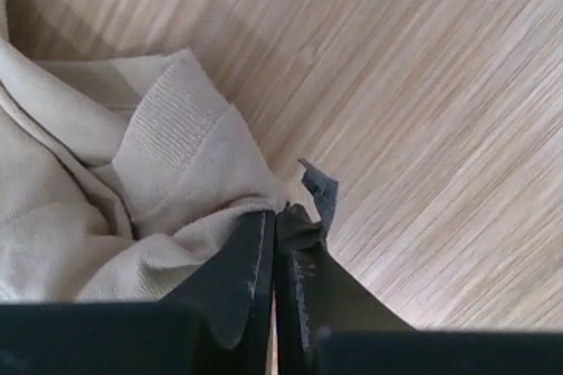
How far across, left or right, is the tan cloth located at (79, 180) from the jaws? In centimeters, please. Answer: Looks like 5.8 cm to the left.
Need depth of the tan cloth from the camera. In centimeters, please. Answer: That's 17.7 cm.
